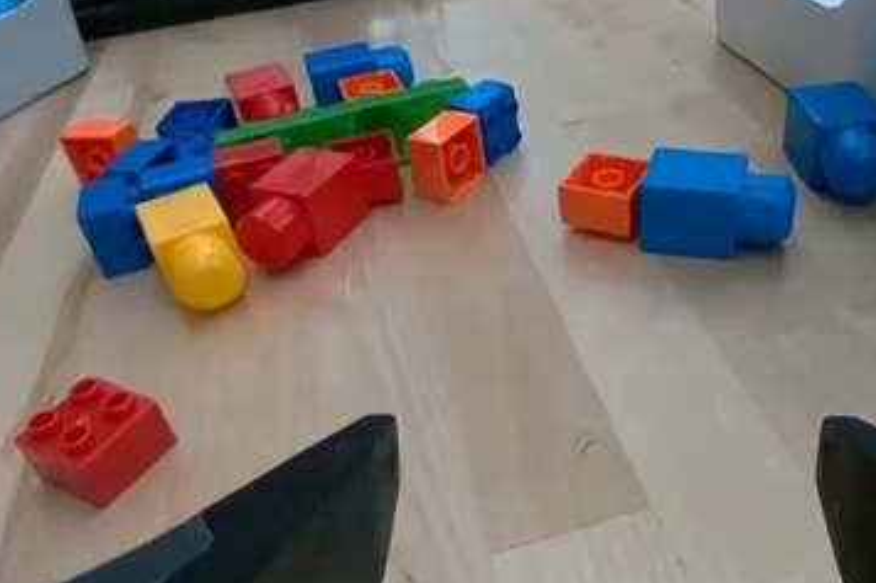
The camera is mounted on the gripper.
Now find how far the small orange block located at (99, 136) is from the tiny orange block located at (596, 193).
~260 mm
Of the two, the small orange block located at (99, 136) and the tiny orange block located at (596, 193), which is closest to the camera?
Should be the tiny orange block.
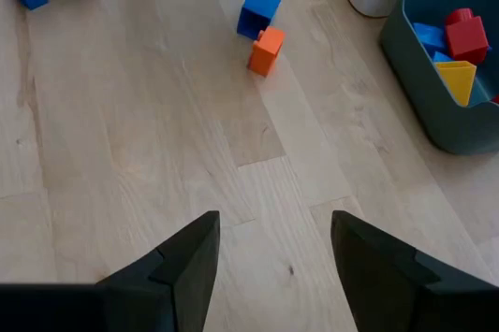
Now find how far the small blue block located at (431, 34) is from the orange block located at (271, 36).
~191 mm
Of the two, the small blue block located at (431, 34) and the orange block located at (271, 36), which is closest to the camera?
Should be the orange block.
